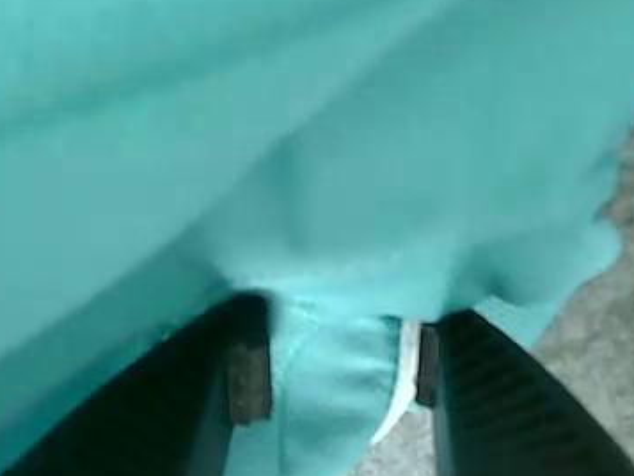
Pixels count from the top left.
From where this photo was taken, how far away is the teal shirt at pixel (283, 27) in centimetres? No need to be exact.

9

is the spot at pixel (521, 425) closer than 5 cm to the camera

No

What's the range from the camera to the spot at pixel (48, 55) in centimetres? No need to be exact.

9

